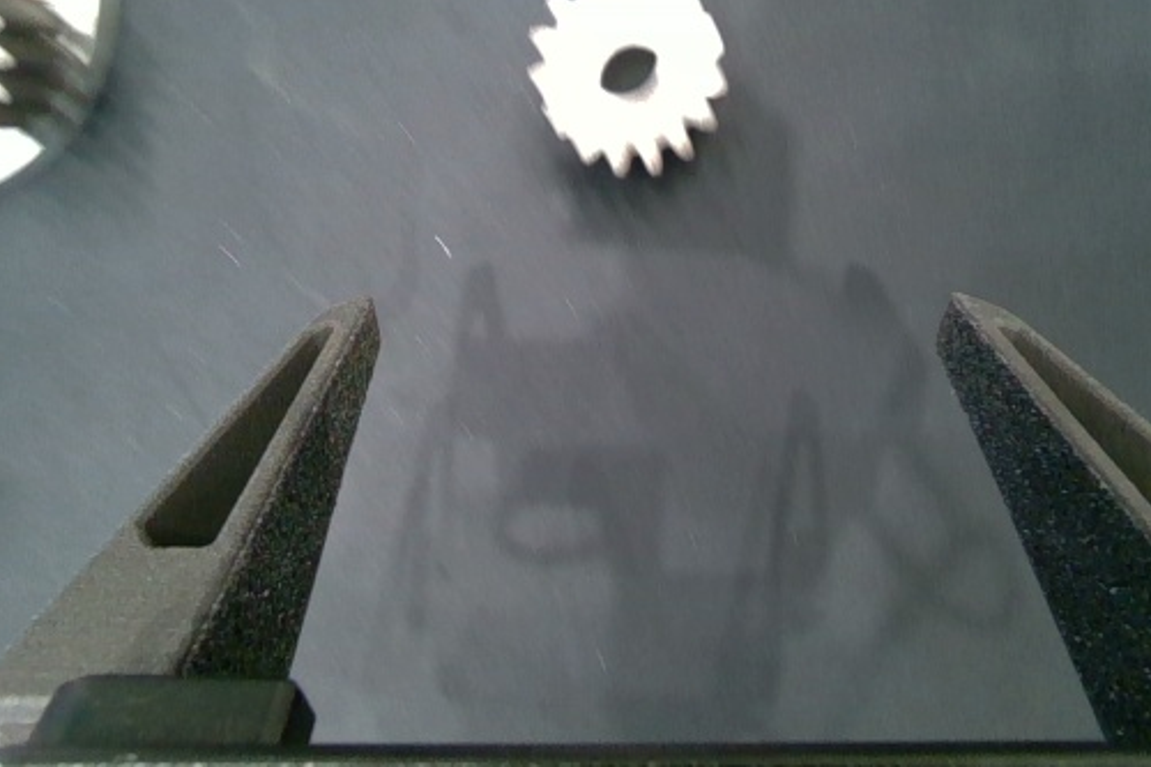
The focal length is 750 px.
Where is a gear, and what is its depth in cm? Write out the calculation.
Position in the image: (634, 19)
Edge pixels: (543, 107), (712, 22)
Apparent size = sqrt((712 - 543)^2 + (107 - 22)^2) = 189 px
Actual size: about 4.2 cm
Distance = focal length * actual size / apparent size = 750 * 4.2 / 189 = 16.7 cm
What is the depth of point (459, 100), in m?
0.20
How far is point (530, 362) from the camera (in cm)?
21.4
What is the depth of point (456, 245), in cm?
20.7
